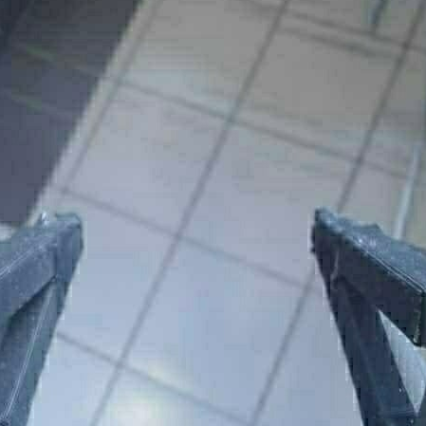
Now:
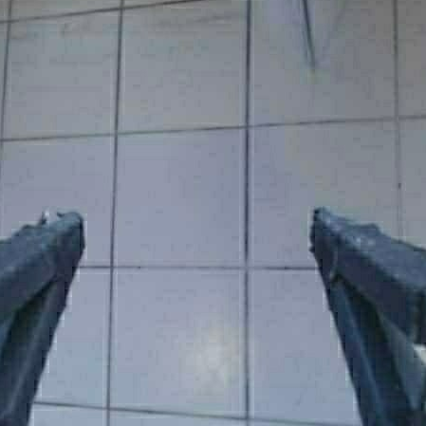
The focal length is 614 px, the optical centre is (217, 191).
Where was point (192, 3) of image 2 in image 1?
[298, 146]
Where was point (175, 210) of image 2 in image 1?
[200, 337]
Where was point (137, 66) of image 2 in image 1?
[221, 181]
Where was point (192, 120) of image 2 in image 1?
[252, 257]
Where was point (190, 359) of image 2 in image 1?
out of view
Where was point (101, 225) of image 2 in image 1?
[124, 318]
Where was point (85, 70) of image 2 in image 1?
[171, 162]
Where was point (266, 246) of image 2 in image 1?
[273, 414]
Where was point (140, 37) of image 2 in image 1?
[236, 155]
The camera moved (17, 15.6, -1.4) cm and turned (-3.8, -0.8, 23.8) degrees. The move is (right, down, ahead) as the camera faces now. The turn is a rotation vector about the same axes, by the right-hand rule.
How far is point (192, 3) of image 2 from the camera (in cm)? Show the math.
Same point in image 1: (298, 146)
Lens distortion: small
Corrected for the turn = (298, 146) rotated by (3.8, 0.8, -23.8) degrees = (274, 75)
Parallax in x = 274 − 192 = 82 px
Pixels from centre = 274 − 217 = 57 px
Depth = (focal length × move right − pixels from centre × move ahead) ÷ parallax = (614 × 17 − 57 × (-1.4)) ÷ 82 = (10438 − (-79.8)) ÷ 82 = 10517.8 ÷ 82 = 128.3 cm
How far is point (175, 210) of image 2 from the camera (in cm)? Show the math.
Same point in image 1: (200, 337)
Lens distortion: small
Corrected for the turn = (200, 337) rotated by (3.8, 0.8, -23.8) degrees = (260, 289)
Parallax in x = 260 − 175 = 85 px
Pixels from centre = 260 − 217 = 43 px
Depth = (focal length × move right − pixels from centre × move ahead) ÷ parallax = (614 × 17 − 43 × (-1.4)) ÷ 85 = (10438 − (-60.2)) ÷ 85 = 10498.2 ÷ 85 = 123.5 cm
